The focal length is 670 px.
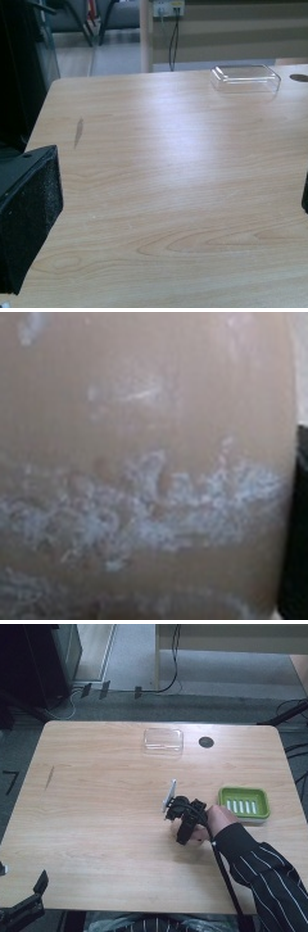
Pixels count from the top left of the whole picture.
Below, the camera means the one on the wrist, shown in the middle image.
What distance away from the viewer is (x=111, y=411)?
7.0 cm

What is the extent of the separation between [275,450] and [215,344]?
16 millimetres

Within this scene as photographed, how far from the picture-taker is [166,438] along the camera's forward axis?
0.07 meters

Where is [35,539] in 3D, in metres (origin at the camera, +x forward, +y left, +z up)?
(0.072, 0.013, -0.008)

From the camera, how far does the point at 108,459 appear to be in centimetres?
7.1

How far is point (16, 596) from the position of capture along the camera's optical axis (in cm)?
7.5

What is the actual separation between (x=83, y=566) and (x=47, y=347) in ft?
0.08

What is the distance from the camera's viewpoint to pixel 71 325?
0.225 ft

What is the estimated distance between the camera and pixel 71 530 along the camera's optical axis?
0.238ft

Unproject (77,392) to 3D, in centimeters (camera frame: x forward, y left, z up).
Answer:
(6.9, 0.8, 0.8)

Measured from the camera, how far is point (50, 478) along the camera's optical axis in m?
0.07

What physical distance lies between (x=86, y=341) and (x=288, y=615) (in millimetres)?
49

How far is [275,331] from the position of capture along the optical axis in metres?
0.08

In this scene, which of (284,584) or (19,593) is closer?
(19,593)

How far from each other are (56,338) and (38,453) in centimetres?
1.2
